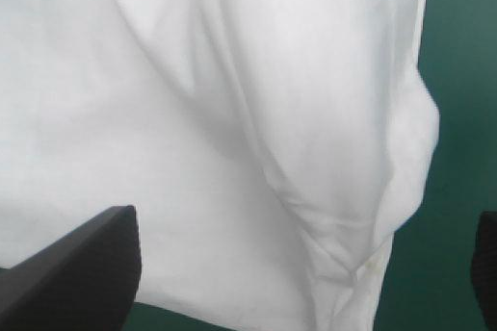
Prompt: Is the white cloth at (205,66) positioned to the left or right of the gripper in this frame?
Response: left

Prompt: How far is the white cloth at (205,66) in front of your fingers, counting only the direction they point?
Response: approx. 2.1 inches

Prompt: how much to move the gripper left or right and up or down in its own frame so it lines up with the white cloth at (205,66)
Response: left 1.4 inches, up 1.3 inches

